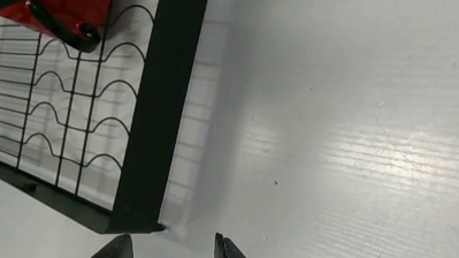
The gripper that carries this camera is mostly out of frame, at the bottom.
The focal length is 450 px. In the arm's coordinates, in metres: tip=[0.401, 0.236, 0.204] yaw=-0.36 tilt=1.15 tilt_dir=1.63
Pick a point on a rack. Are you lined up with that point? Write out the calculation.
Rack: pixel (77, 129)
Spot straight below the gripper: (378, 243)
Error right in the picture: about -0.289 m
Error up in the picture: about 0.118 m
Picture right, in the arm's axes = (cos(yaw), sin(yaw)) = (cos(-0.36), sin(-0.36)) = (0.936, -0.352)
Picture up, in the arm's axes = (-sin(yaw), cos(yaw)) = (0.352, 0.936)
Move = error right * picture right + error up * picture up = -0.289 * (0.936, -0.352) + 0.118 * (0.352, 0.936) = (-0.229, 0.212) m
Goal = tip + move = (0.401, 0.236) + (-0.229, 0.212) = (0.172, 0.448) m
Distance to move = sqrt((-0.229)^2 + 0.212^2) = 0.312 m
Lined up (within 0.02 m)? 0.312 >= 0.02, so no
